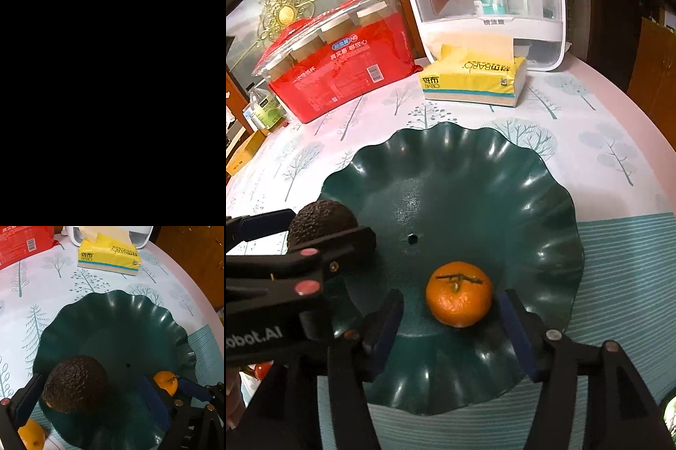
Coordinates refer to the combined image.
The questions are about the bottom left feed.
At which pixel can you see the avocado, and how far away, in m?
(75,383), 0.101 m

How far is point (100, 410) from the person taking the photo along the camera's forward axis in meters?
0.141

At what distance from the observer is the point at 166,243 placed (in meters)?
1.385

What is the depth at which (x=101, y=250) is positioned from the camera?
0.214m

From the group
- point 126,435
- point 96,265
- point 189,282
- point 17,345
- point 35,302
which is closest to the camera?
point 126,435

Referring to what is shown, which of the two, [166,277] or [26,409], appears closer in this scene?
[26,409]

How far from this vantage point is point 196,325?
25.6 cm

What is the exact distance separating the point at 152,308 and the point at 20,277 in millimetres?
280

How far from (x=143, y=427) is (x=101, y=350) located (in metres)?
0.124

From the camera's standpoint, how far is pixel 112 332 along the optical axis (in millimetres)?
189

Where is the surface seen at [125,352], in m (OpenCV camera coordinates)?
(0.020, 0.021, 0.180)

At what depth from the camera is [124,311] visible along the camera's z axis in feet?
0.663

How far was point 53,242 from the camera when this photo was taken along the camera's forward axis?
268 mm

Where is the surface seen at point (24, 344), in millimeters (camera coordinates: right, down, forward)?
(-129, 9, 157)

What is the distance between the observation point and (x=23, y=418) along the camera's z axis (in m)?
0.059

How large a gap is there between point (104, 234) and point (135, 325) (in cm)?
20.2

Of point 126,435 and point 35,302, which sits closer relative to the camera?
point 126,435

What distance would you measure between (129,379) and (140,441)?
0.089 meters
